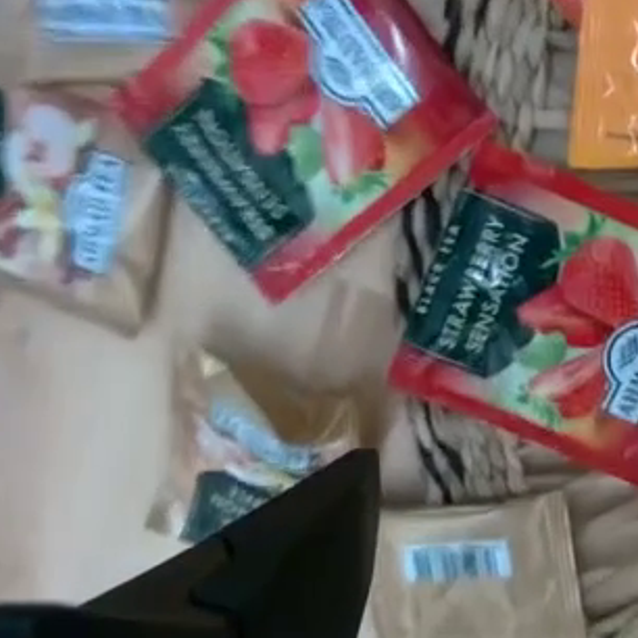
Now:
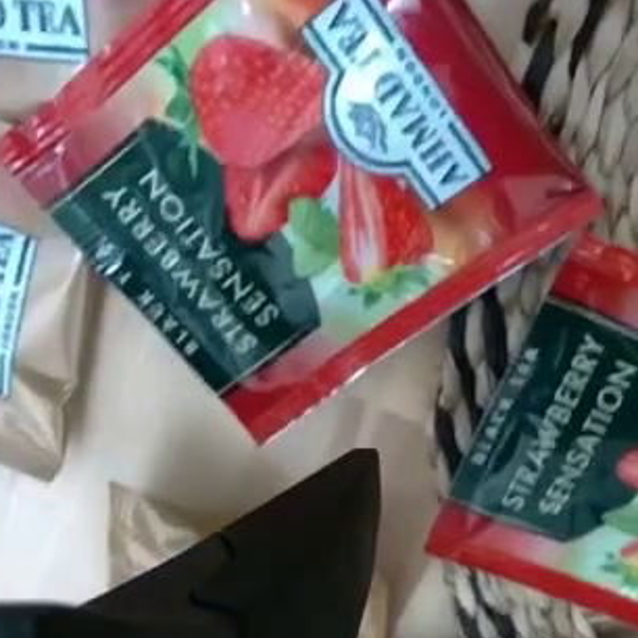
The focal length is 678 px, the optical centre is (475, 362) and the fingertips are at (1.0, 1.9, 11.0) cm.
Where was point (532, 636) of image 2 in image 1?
[475, 468]
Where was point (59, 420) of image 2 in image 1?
[141, 293]
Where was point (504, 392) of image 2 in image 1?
[438, 259]
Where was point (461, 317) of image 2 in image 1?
[410, 211]
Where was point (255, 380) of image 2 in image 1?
[272, 259]
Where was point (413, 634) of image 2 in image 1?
[389, 468]
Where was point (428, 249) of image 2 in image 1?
[383, 158]
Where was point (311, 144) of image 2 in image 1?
[304, 87]
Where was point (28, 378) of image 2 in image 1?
[122, 263]
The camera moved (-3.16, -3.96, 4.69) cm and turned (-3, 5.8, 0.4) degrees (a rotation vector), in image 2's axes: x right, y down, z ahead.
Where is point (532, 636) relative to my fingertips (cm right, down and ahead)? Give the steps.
Match in image 1: (475, 468)
Lens distortion: small
With the camera's turn undone = (475, 468) rotated by (3, -5.8, -0.4) degrees = (407, 433)
Parallax in y = 433 - 636 = -203 px
Pixels from centre = 433 - 362 = 71 px
Depth = (focal length * move down - pixels from centre * move ahead) / parallax = (678 * (-3.96) - 71 * 4.69) / (-203) = (-2684.88 - 332.99) / (-203) = -3017.87 / (-203) = 14.9 cm
Right of the camera = (x - centre x) * depth / focal length = (532 - 475) * 14.9 / 678 = 1.3 cm
Down from the camera = (y - centre y) * depth / focal length = (636 - 362) * 14.9 / 678 = 6.0 cm
From the fingertips = (right, down, depth) - fingertips = (1.3, 6.0, 14.9) - (1.0, 1.9, 11.0) = (0.3, 4.1, 3.9) cm
Between the fingers? no
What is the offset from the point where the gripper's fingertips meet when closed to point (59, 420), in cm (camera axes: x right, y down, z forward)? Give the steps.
Match in image 1: (141, 293)
Lens distortion: small
With the camera's turn undone = (141, 293) rotated by (3, -5.8, -0.4) degrees = (48, 255)
Parallax in y = 255 - 420 = -165 px
Pixels from centre = 255 - 362 = -107 px
Depth = (focal length * move down - pixels from centre * move ahead) / parallax = (678 * (-3.96) - (-107) * 4.69) / (-165) = (-2684.88 - (-501.83)) / (-165) = -2183.05 / (-165) = 13.2 cm
Right of the camera = (x - centre x) * depth / focal length = (59 - 475) * 13.2 / 678 = -8.1 cm
Down from the camera = (y - centre y) * depth / focal length = (420 - 362) * 13.2 / 678 = 1.1 cm
From the fingertips = (right, down, depth) - fingertips = (-8.1, 1.1, 13.2) - (1.0, 1.9, 11.0) = (-9.1, -0.8, 2.2) cm
Between the fingers? no
